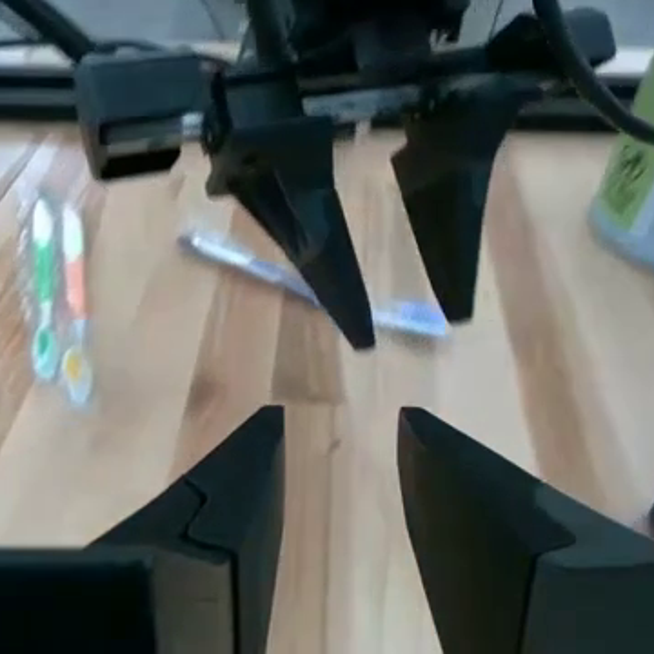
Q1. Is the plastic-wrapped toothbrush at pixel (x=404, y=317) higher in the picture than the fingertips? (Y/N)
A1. Y

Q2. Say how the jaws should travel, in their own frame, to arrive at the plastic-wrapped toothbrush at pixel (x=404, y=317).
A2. right by 2.3 in / down by 2.3 in / forward by 8.9 in

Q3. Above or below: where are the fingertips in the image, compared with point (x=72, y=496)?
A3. above

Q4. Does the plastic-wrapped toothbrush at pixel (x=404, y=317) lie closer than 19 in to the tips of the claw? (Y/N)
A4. Y

